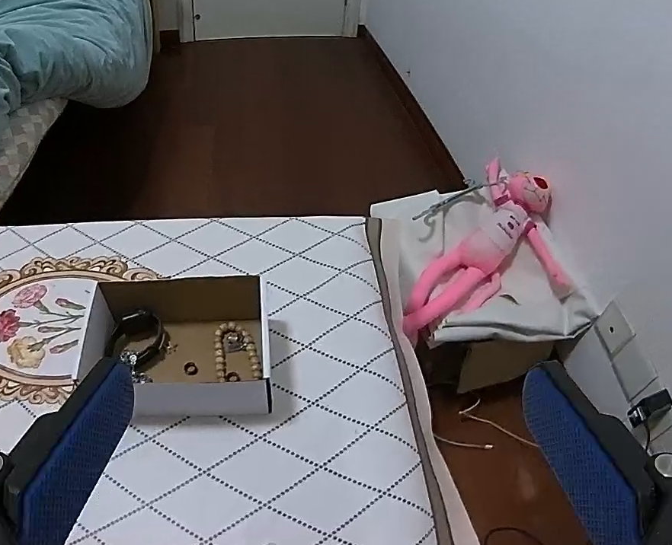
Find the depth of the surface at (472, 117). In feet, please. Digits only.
4.0
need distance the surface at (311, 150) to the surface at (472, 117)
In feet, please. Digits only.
1.8
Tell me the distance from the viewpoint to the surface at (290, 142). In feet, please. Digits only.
5.0
